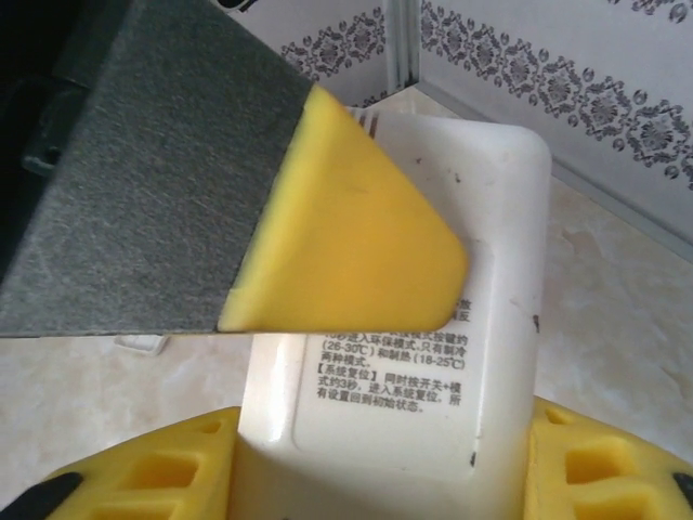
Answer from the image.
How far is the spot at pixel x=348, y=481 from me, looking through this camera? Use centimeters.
7.2 centimeters, roughly.
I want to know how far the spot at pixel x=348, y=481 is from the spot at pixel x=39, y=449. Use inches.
Roughly 17.5 inches in a straight line.
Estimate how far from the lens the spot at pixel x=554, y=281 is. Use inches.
Depth: 16.4 inches.
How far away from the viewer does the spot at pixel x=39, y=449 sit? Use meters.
0.388 meters or so.
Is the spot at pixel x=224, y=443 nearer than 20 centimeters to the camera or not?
Yep.
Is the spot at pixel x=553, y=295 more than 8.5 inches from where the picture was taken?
Yep.
